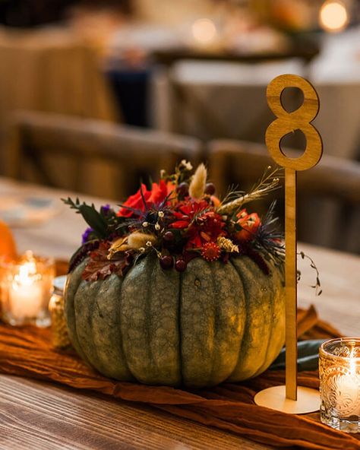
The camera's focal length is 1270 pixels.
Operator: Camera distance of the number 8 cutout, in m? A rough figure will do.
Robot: Approximately 1.3 meters.
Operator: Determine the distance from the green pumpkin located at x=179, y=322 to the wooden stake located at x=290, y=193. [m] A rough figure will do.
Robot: Approximately 0.2 meters.
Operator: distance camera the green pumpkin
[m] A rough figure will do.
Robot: Approximately 1.3 meters.
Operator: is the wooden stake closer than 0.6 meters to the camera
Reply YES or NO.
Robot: NO.
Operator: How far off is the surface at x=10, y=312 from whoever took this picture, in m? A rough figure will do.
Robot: Approximately 1.6 meters.
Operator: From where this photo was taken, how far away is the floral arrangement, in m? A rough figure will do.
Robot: Approximately 1.3 meters.
